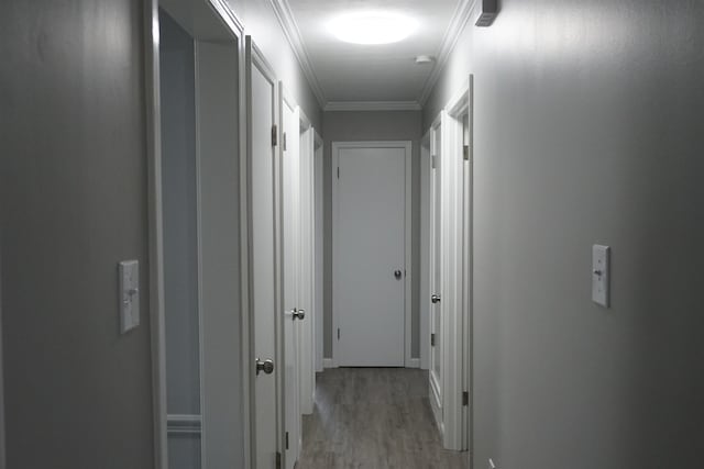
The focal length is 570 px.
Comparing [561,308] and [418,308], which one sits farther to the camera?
[418,308]

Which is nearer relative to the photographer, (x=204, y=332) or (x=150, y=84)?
(x=150, y=84)

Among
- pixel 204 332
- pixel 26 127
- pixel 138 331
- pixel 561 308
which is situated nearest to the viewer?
pixel 26 127

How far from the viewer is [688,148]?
33.0 inches

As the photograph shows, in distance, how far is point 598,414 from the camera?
116cm

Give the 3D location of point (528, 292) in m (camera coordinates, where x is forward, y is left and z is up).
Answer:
(1.69, -0.52, -0.17)

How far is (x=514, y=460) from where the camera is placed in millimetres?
1872

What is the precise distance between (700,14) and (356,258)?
451 cm

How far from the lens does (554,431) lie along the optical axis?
4.76 feet

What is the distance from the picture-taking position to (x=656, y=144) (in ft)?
3.05

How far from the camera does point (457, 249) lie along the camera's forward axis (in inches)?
128

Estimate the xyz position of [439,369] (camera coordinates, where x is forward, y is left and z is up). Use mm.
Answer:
(3967, -604, -934)

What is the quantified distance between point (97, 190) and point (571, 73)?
103 cm

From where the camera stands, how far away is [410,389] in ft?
15.3

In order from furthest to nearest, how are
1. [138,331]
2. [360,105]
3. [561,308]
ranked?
1. [360,105]
2. [561,308]
3. [138,331]

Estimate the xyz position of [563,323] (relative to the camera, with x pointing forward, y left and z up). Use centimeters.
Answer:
(138, -51, -21)

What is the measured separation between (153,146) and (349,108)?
4.18 m

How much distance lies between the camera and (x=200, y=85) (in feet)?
5.94

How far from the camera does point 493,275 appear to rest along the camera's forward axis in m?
2.18

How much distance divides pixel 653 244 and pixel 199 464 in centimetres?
200

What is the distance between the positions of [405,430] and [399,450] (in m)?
0.34

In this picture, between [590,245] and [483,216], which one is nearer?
[590,245]

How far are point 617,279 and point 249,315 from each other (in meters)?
1.22
